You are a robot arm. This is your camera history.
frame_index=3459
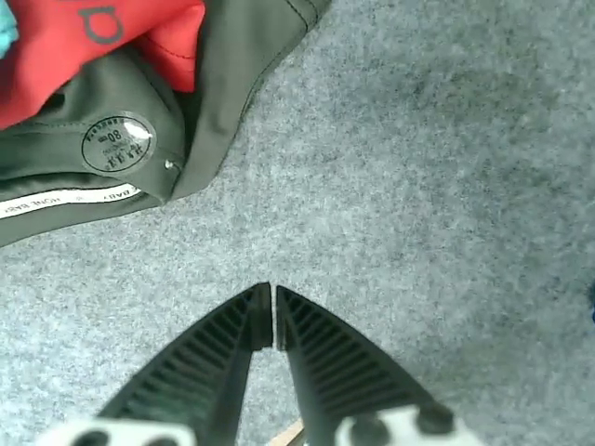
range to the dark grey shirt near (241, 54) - 18 centimetres
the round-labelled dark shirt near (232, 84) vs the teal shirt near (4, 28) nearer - the teal shirt
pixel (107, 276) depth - 23 centimetres
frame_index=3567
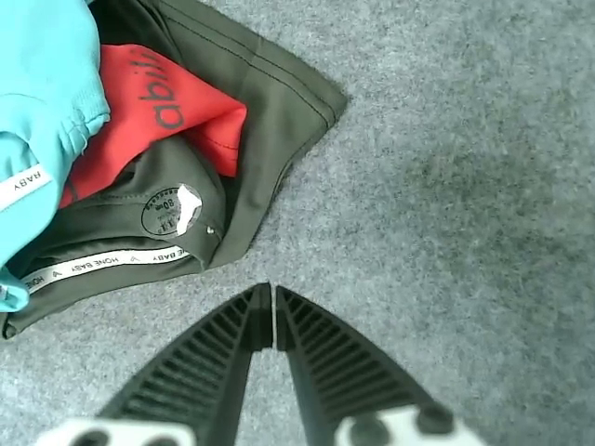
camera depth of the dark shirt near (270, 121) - 23 centimetres
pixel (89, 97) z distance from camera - 17 centimetres
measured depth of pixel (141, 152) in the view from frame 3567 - 19 centimetres
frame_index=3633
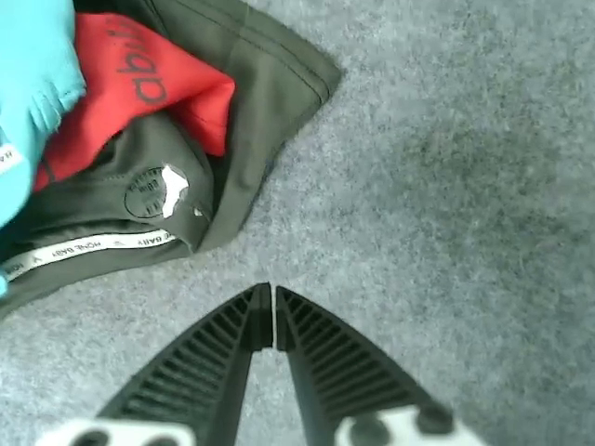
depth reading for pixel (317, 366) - 9 centimetres
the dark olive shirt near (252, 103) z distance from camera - 22 centimetres
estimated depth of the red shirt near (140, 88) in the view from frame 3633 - 18 centimetres
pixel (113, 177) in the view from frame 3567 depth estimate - 20 centimetres
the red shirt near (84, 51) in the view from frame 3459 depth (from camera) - 14 centimetres
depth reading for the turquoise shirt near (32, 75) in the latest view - 16 centimetres
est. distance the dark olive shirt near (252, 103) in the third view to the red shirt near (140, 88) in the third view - 6 centimetres
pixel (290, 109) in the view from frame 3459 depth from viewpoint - 20 centimetres
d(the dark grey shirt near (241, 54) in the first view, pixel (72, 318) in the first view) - 17 centimetres
